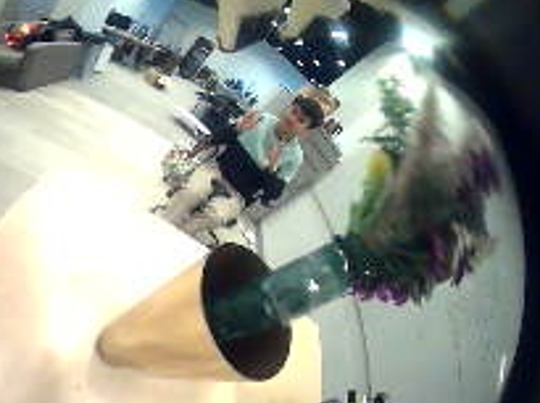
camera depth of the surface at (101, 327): 18.2 cm
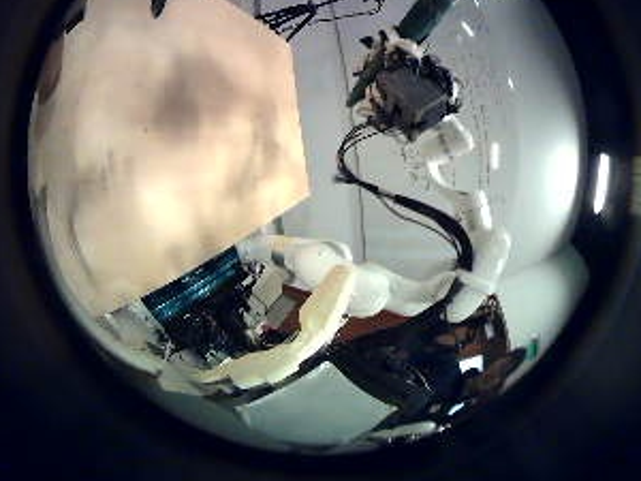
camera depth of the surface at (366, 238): 128.3 cm
